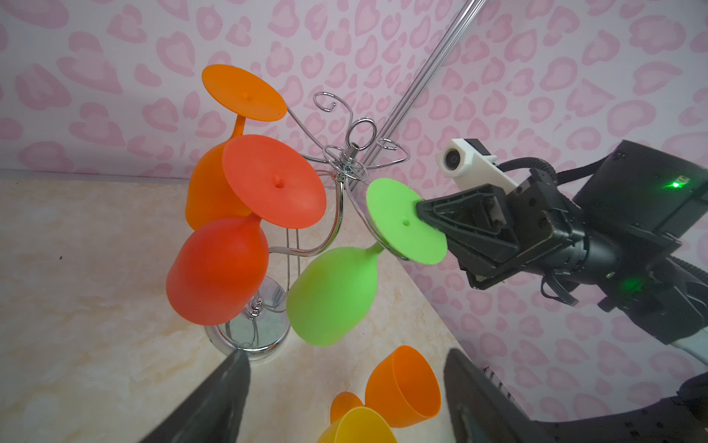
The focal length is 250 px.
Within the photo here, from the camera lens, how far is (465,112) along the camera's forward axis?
0.74 metres

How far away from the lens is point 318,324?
237mm

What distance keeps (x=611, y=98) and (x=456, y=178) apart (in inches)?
23.13

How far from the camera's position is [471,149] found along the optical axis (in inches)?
10.31

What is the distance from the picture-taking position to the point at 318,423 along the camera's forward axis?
38.7 centimetres

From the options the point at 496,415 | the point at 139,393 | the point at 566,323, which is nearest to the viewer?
the point at 496,415

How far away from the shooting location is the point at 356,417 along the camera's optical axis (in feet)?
0.89

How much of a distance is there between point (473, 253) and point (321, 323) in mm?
149

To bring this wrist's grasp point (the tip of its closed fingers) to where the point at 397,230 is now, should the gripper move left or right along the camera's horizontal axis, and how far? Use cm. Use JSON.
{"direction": "right", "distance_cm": 3.8}

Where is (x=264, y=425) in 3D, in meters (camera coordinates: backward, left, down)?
(-0.349, 0.113, 0.268)

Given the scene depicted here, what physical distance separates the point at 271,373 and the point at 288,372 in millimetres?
29

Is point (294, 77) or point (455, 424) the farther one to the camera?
point (294, 77)

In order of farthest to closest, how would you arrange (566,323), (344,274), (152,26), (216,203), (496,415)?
(566,323)
(152,26)
(216,203)
(344,274)
(496,415)

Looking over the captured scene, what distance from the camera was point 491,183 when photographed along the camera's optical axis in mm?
249

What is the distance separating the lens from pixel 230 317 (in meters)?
0.25

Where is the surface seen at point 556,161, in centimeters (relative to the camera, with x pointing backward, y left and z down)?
(-62.0, -53.2, -14.0)

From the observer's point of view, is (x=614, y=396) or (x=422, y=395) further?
(x=614, y=396)

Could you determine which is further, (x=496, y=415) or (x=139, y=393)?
(x=139, y=393)

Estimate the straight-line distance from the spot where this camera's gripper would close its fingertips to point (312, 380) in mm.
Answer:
393

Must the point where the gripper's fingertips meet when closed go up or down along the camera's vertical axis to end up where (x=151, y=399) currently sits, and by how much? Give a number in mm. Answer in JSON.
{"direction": "down", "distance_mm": 154}

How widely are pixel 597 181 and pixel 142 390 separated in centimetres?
53.5

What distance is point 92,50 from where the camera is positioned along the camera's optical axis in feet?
1.18

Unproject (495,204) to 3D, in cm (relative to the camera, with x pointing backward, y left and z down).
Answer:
(-21.3, -13.0, -1.4)

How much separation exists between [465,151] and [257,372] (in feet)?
1.35

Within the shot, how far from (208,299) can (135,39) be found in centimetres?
41.7

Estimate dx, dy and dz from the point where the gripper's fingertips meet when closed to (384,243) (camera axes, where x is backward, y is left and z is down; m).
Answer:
(-0.076, -0.028, -0.037)

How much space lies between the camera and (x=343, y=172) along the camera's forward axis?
258 millimetres
